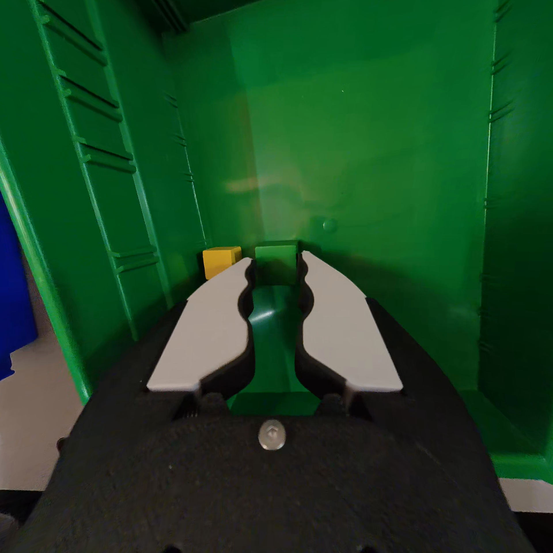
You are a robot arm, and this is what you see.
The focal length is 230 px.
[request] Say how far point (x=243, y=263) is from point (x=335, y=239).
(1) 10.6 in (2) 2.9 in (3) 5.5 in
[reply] (2)
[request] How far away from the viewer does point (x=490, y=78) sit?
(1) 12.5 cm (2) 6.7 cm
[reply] (1)
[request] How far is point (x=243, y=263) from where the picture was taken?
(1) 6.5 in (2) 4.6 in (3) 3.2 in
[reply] (2)
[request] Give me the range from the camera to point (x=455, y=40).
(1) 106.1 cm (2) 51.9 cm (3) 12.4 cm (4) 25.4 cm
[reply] (3)
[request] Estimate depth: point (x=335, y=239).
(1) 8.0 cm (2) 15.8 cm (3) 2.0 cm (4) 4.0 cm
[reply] (2)
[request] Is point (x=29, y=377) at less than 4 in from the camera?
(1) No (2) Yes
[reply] (1)
